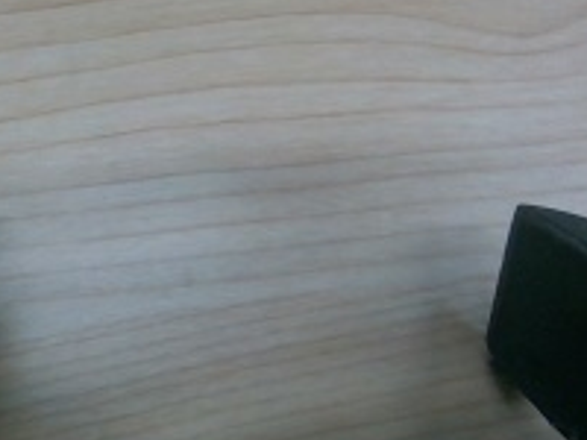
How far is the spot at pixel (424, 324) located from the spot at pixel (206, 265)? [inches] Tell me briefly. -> From the spot at pixel (424, 324) to the spot at pixel (206, 265) it is 1.4 in.
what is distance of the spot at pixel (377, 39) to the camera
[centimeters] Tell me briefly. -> Along the camera's viewing axis, the spot at pixel (377, 39) is 13.2 cm out.
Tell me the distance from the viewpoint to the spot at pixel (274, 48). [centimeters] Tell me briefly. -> In this image, the depth of the spot at pixel (274, 48) is roughly 12.8 cm.
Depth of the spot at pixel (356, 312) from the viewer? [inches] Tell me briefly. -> The depth of the spot at pixel (356, 312) is 4.2 in.
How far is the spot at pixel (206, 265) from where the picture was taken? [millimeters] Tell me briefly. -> The spot at pixel (206, 265) sits 105 mm from the camera.
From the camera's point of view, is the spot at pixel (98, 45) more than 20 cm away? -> nope
